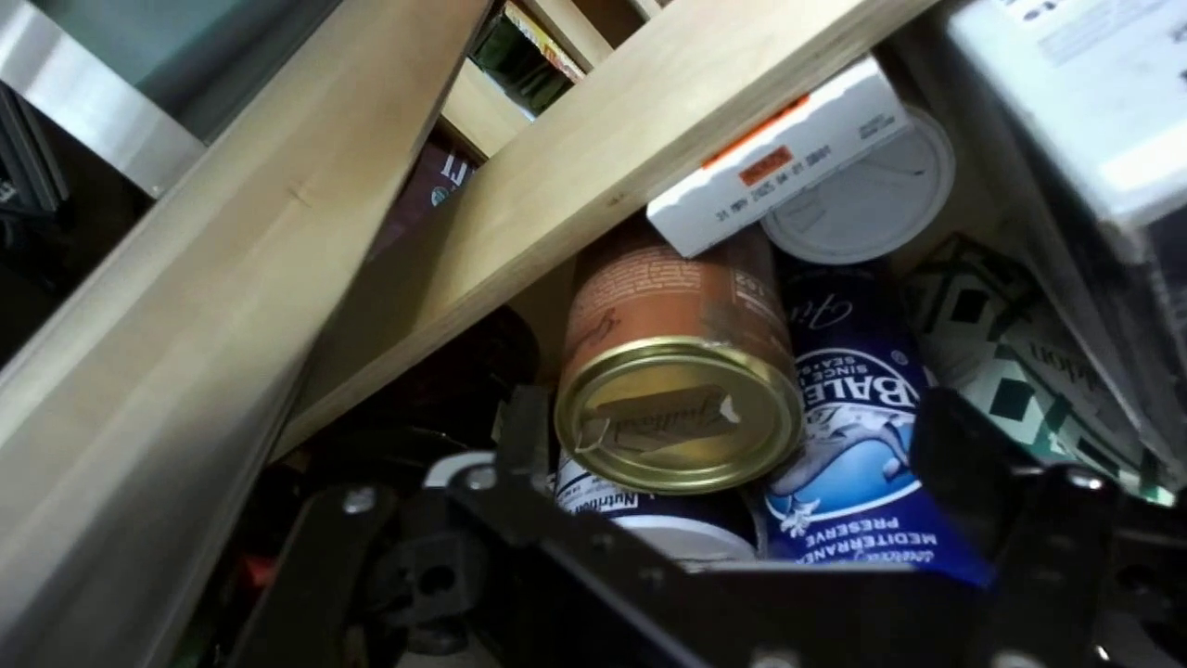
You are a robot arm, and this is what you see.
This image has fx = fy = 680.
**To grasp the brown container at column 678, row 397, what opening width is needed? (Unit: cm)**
7.0 cm

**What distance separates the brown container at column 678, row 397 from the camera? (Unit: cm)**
20.5 cm

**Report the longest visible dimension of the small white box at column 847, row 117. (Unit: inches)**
2.8 in

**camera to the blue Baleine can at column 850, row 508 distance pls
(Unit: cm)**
20.8 cm

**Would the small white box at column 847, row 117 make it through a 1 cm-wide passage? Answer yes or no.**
no

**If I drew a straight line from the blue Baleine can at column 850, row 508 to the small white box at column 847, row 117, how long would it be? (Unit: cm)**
11.5 cm

